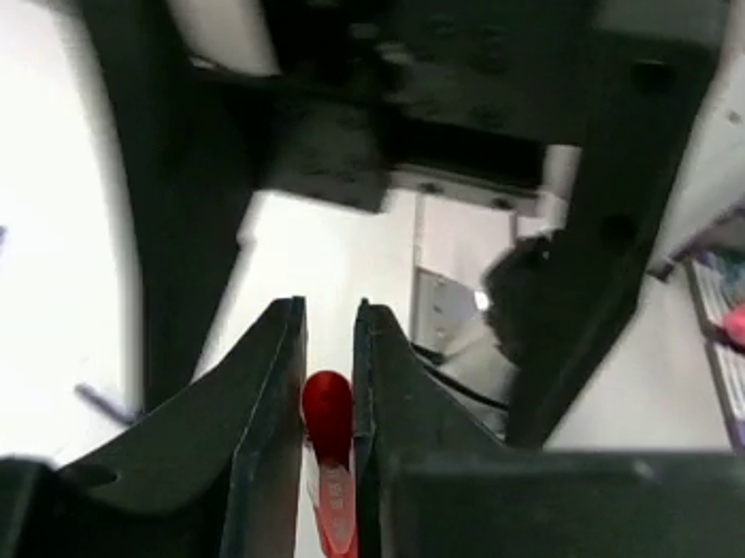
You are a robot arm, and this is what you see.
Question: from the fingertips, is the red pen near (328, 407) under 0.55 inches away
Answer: no

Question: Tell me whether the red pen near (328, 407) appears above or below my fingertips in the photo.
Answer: below

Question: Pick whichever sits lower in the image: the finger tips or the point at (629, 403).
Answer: the point at (629, 403)

